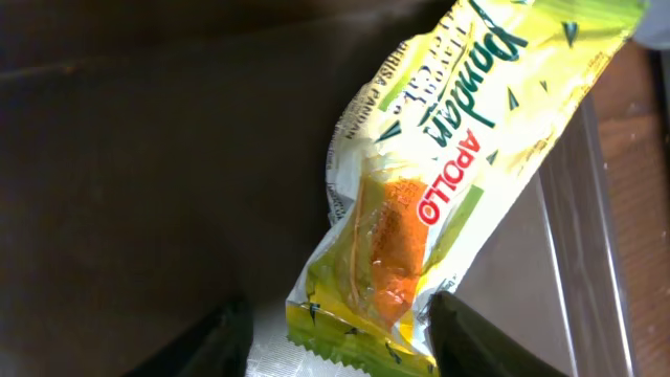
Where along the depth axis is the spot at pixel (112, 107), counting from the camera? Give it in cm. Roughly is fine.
8 centimeters
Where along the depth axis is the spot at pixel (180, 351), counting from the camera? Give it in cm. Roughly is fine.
6 centimeters
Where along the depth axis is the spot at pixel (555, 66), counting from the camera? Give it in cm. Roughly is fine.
9 centimeters
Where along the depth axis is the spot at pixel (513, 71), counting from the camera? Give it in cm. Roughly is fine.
9 centimeters
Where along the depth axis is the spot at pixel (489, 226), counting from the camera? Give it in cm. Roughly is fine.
10 centimeters
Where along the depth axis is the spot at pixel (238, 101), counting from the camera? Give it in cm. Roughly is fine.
9 centimeters
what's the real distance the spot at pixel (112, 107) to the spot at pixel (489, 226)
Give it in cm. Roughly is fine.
10 centimeters
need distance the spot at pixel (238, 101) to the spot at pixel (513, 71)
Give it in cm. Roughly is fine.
8 centimeters
